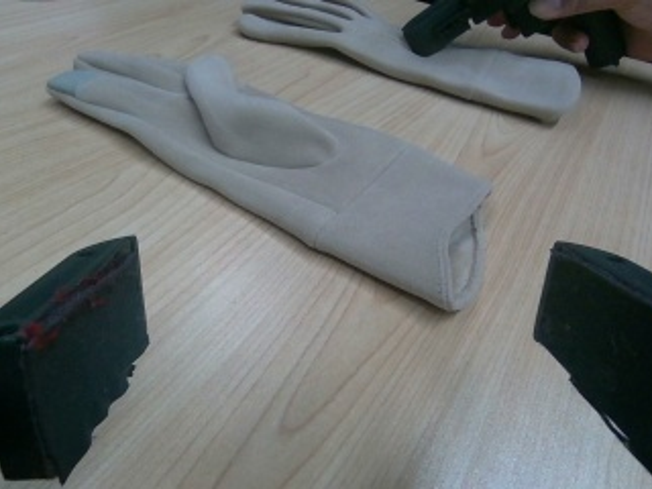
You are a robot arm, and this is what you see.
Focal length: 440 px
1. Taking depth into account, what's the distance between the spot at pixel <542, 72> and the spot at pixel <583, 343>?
About 11.2 in, straight-line.
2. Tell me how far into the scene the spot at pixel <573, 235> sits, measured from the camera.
The camera is 8.1 in from the spot at pixel <573, 235>.
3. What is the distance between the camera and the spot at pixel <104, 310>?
The depth is 3.0 in.
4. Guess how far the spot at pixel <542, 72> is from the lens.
About 12.2 in.
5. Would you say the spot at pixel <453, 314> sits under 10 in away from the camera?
Yes
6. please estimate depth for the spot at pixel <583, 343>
I'd estimate 3.2 in.
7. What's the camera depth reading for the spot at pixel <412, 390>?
Looks like 5.5 in.
